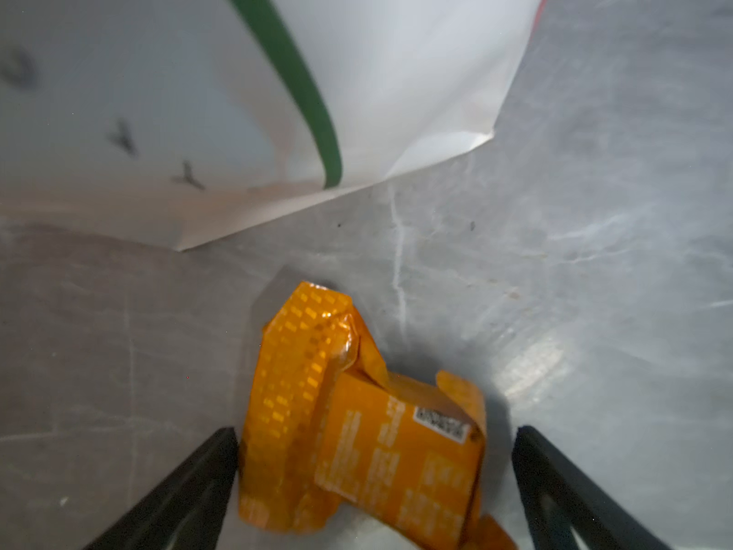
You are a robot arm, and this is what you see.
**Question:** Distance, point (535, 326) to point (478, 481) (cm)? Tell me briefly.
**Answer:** The Euclidean distance from point (535, 326) to point (478, 481) measures 4.8 cm.

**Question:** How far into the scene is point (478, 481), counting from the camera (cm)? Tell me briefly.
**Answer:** Along the camera's viewing axis, point (478, 481) is 8.6 cm out.

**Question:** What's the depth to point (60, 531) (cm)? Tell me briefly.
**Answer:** The camera depth at point (60, 531) is 10.9 cm.

